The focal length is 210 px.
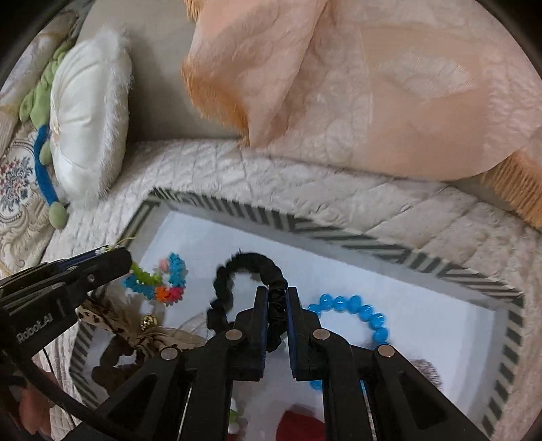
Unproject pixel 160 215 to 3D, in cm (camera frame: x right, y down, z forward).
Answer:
(-11.7, -2.6, 19.4)

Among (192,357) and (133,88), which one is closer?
(192,357)

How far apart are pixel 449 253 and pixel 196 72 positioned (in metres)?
0.272

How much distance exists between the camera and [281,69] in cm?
13.2

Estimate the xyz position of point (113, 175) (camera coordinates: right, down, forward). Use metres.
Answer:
(-0.272, -0.112, 0.270)

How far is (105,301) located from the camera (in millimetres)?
140

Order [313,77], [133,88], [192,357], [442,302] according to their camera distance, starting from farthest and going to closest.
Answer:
1. [133,88]
2. [313,77]
3. [442,302]
4. [192,357]

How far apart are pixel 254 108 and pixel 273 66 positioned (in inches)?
2.26

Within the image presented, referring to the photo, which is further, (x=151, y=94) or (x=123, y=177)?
(x=123, y=177)

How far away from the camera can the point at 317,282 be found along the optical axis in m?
0.137

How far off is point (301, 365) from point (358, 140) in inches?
6.78

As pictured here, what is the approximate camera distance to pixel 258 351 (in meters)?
0.072

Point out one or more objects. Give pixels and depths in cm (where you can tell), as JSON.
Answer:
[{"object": "scrunchie", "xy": [252, 268], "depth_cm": 14.2}, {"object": "flower-bead bracelet", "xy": [162, 281]}, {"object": "bead bracelet", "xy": [358, 310]}, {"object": "tray", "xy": [400, 253], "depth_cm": 10.4}]

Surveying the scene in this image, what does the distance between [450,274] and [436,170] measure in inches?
3.82

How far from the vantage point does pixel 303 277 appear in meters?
0.140

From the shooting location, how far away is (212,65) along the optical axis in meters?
0.135

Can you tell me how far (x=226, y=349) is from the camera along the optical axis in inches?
2.70

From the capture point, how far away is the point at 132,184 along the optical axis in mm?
278
